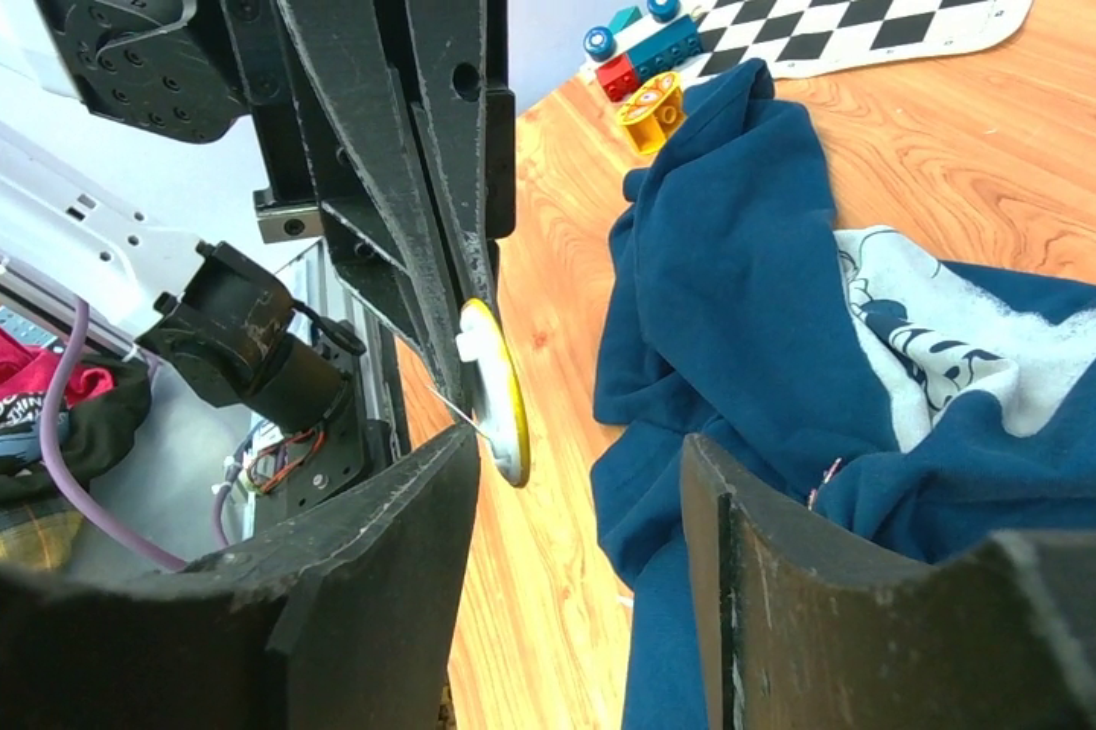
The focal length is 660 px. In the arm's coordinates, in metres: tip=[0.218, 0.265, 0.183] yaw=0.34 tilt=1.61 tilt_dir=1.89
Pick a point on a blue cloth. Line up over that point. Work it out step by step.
Blue cloth: at (732, 361)
Going straight down, the gripper lands at: (780, 661)
Gap right in the picture ≈ 0.010 m (as if seen from straight overhead; perspective puts the point's pixel left of the landing spot)
Gap up in the picture ≈ 0.129 m
Picture right, in the arm's axes = (cos(yaw), sin(yaw)) = (cos(0.34), sin(0.34)) = (0.943, 0.333)
Picture up, in the arm's axes = (-sin(yaw), cos(yaw)) = (-0.333, 0.943)
Move = gap right × picture right + gap up × picture up = 0.010 × (0.943, 0.333) + 0.129 × (-0.333, 0.943) = (-0.034, 0.125) m
New position = tip + move = (0.218, 0.265) + (-0.034, 0.125) = (0.184, 0.390) m
Length of the move = √((-0.034)² + 0.125²) = 0.130 m
Lined up to begin with (within 0.02 m)? 0.130 ≥ 0.02, so no
